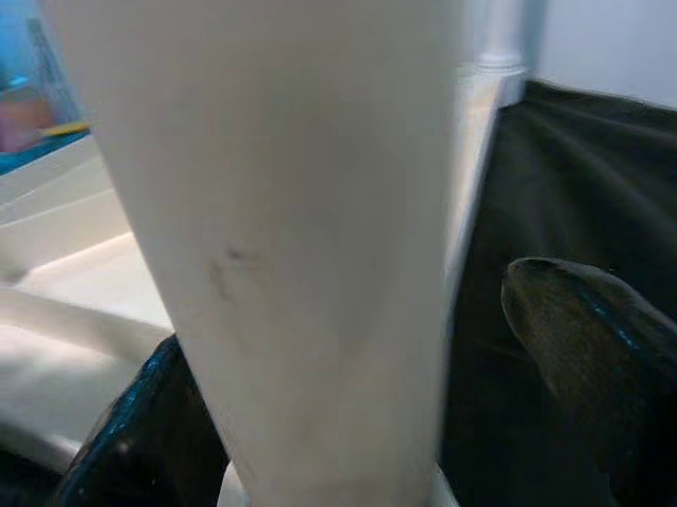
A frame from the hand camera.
**Question:** distance point (49, 344) and point (511, 282)
1: 12.6 in
2: 4.8 in
3: 20.6 in
4: 7.8 in
**Answer:** 4

**Question:** How far off is point (168, 350) from point (233, 437)?
**Answer:** 0.7 in.

**Question:** how far away is point (580, 336) from point (638, 381)
**Answer:** 0.5 in.

**Question:** Distance from camera: which is greater, point (168, 350) or point (49, 344)?
1: point (168, 350)
2: point (49, 344)
**Answer:** 2

**Question:** How far off is point (233, 437) from whoever took this picture?
1: 4.2 in
2: 2.5 in
**Answer:** 2

**Question:** What's the range from the camera to point (580, 336)?
1: 2.8 in
2: 15.9 in
3: 5.0 in
4: 8.9 in
**Answer:** 1

